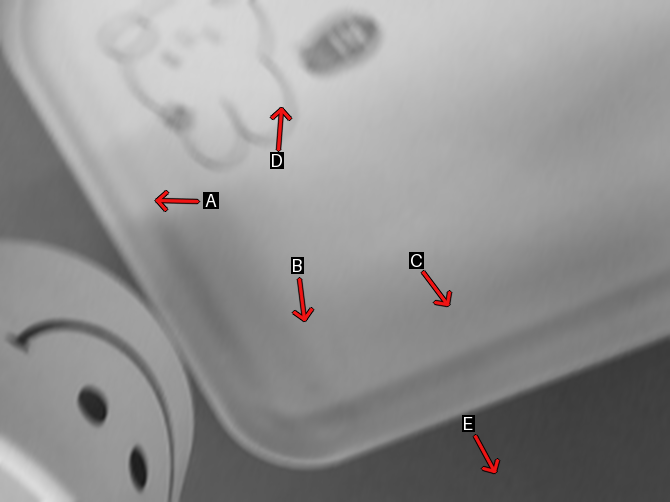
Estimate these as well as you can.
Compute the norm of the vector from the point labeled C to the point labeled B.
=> 5.3 centimetres
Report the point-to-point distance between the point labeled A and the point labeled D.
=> 5.7 centimetres
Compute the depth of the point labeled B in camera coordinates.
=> 33.6 centimetres
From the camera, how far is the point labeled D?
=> 31.2 centimetres
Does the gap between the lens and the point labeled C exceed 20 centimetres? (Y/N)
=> Y
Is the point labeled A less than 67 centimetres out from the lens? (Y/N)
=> Y
